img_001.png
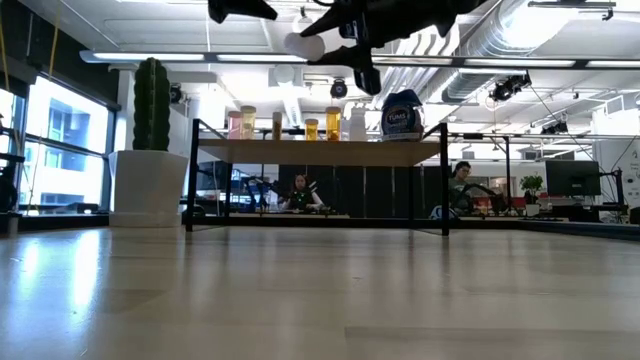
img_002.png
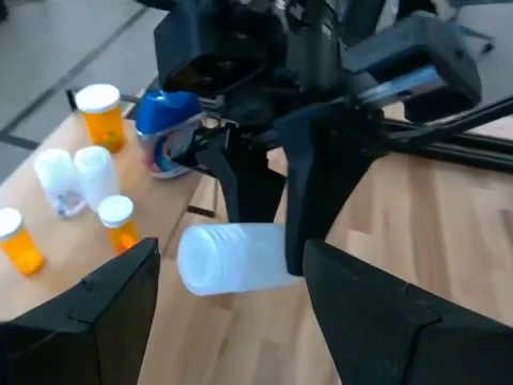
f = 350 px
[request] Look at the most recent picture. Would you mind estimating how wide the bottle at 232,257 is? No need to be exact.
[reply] 3 cm
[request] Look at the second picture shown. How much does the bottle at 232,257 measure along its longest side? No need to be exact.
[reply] 6 cm
